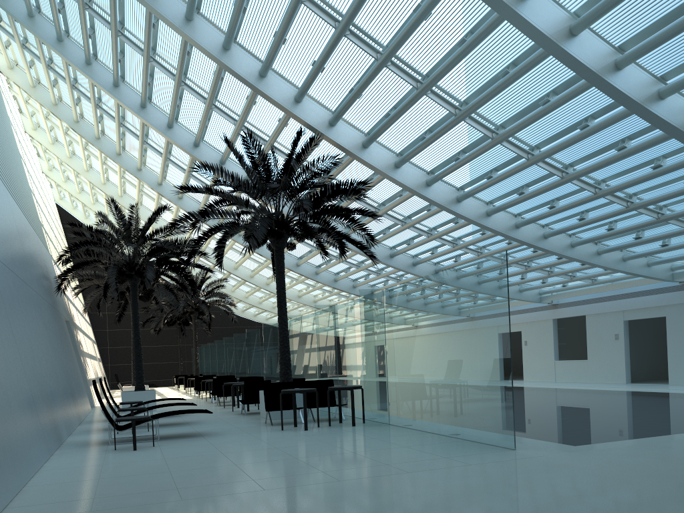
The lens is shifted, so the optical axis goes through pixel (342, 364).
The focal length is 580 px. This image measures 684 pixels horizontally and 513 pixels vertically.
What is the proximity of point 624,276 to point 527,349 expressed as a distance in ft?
22.3

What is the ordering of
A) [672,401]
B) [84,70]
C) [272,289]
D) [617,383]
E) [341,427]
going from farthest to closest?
[272,289], [617,383], [84,70], [672,401], [341,427]

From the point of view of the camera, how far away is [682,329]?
18.5m

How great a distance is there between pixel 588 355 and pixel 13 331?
19.8 meters

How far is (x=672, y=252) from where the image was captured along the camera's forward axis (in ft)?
56.2

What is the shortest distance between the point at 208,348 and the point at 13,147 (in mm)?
15273

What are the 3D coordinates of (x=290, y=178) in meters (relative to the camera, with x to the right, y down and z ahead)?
(-1.25, -4.52, 14.08)

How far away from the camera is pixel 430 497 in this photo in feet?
17.5

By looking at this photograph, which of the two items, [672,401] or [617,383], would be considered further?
[617,383]

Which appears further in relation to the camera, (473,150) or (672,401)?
(672,401)

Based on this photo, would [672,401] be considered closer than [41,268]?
Yes

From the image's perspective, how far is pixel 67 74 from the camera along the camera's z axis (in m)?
19.5

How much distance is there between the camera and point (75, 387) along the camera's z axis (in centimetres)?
1636

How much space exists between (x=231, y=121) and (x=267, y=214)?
203 inches

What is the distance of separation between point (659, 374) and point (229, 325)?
30.0 m

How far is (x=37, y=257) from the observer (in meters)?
16.1

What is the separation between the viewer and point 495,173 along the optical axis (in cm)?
1391

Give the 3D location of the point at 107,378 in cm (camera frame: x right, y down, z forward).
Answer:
(-1647, 95, 4096)

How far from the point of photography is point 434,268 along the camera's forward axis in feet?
71.8

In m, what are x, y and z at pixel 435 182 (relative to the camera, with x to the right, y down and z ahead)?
(2.35, -4.60, 14.69)

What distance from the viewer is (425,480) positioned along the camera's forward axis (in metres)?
6.07

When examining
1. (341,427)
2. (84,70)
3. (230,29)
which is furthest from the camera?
(84,70)

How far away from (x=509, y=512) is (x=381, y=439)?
15.2ft
